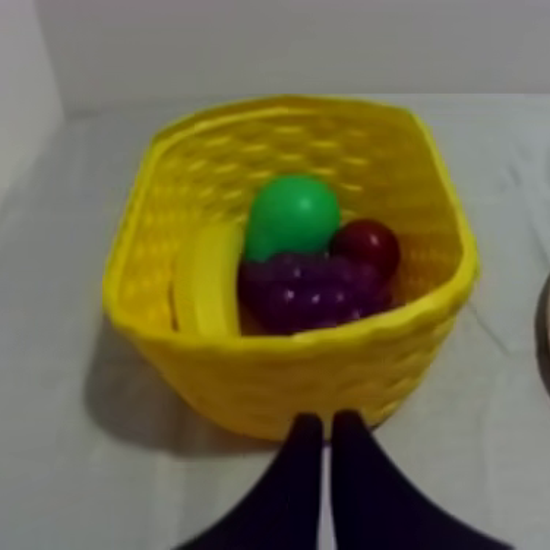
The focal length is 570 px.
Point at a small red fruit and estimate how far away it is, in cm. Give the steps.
Location: (367, 243)
Endpoints: (342, 229), (398, 263)
Size in pixels = √((398 − 342)² + (263 − 229)²) = 66 px
Real size ≈ 4.4 cm
Depth = focal length × real size / size in pixels = 570 × 4.4 / 66 = 38.0 cm
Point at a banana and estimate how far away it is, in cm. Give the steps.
Location: (208, 275)
Endpoints: (175, 277), (236, 280)
Size in pixels = √((236 − 175)² + (280 − 277)²) = 61 px
Real size ≈ 3.9 cm
Depth = focal length × real size / size in pixels = 570 × 3.9 / 61 = 36.4 cm
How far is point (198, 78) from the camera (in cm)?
63.9
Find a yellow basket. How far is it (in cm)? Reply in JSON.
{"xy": [259, 375], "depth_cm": 24.3}
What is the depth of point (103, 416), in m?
0.332
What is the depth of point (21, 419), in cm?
33.3
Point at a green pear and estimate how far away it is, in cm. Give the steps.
Location: (293, 217)
Endpoints: (246, 224), (338, 206)
Size in pixels = √((338 − 246)² + (224 − 206)²) = 94 px
Real size ≈ 6.4 cm
Depth = focal length × real size / size in pixels = 570 × 6.4 / 94 = 38.8 cm
